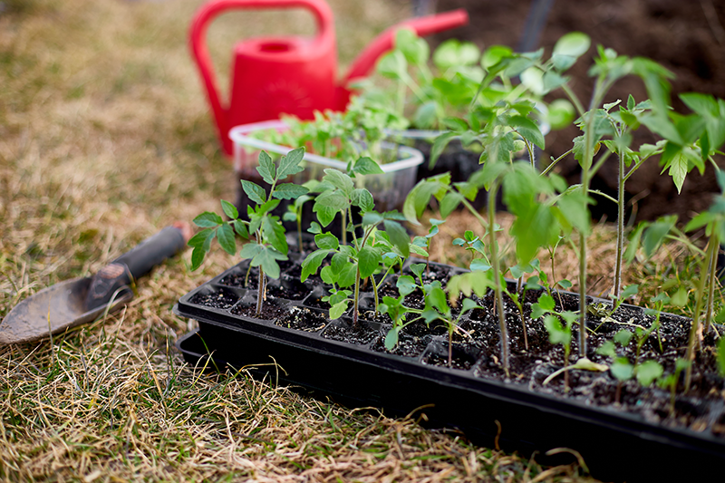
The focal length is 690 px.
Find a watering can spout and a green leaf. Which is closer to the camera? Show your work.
Watering can spout: pixel (388, 44), depth: about 82.9 cm
Green leaf: pixel (675, 164), depth: about 45.0 cm
Depths: 45.0 < 82.9
Closer to the camera: green leaf
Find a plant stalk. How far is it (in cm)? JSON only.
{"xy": [497, 275], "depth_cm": 42.4}
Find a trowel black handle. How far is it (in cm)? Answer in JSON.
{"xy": [136, 264], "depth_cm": 62.2}
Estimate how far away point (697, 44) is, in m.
1.02
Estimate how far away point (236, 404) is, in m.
0.48
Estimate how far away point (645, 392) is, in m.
0.42
